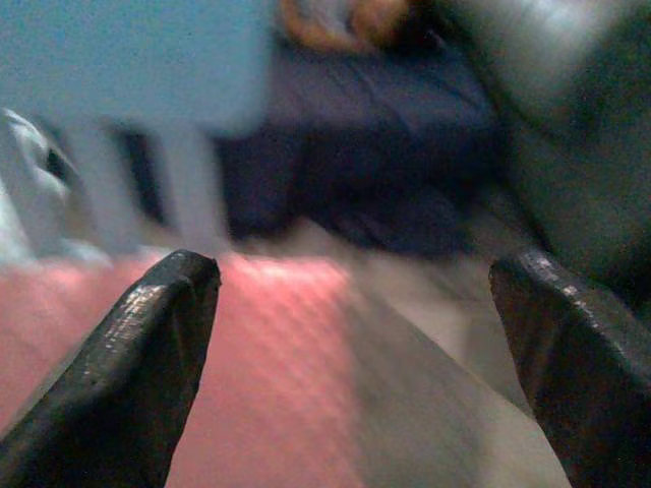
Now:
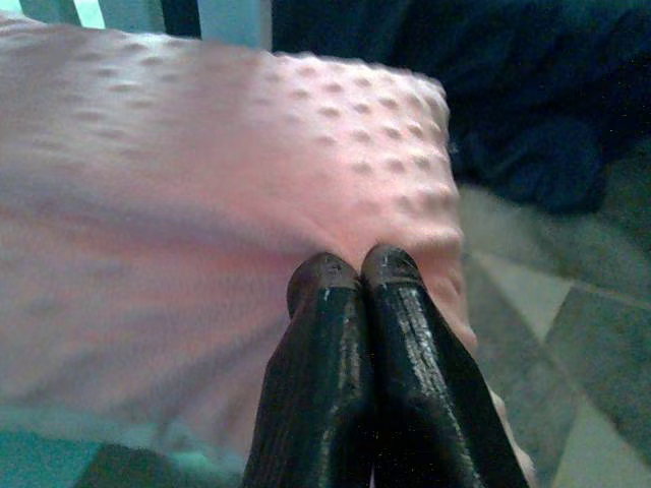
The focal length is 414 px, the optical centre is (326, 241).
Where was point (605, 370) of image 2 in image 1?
[495, 364]
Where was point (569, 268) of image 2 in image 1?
[455, 298]
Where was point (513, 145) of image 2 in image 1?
[396, 218]
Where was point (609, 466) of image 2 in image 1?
[512, 431]
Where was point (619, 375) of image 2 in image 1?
[505, 366]
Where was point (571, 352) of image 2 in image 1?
[470, 357]
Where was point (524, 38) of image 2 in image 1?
[384, 147]
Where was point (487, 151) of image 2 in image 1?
[380, 225]
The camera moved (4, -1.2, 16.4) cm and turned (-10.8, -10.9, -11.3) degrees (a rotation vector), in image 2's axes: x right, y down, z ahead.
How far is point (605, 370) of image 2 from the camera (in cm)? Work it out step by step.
Match in image 1: (495, 364)
Lens distortion: small
Corrected for the turn = (495, 364) rotated by (10.8, 10.9, 11.3) degrees = (562, 330)
Parallax in x = 562 − 605 = -43 px
Pixels from centre = 562 − 326 = 236 px
Depth = (focal length × move right − pixels from centre × move ahead) / parallax = (414 × 4 − 236 × 16.4) / (-43) = (1656 − 3870.4) / (-43) = -2214.4 / (-43) = 51.5 cm
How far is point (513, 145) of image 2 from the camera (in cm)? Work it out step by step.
Match in image 1: (396, 218)
Lens distortion: small
Corrected for the turn = (396, 218) rotated by (10.8, 10.9, 11.3) degrees = (495, 159)
Parallax in x = 495 − 513 = -18 px
Pixels from centre = 495 − 326 = 169 px
Depth = (focal length × move right − pixels from centre × move ahead) / parallax = (414 × 4 − 169 × 16.4) / (-18) = (1656 − 2771.6) / (-18) = -1115.6 / (-18) = 62.0 cm
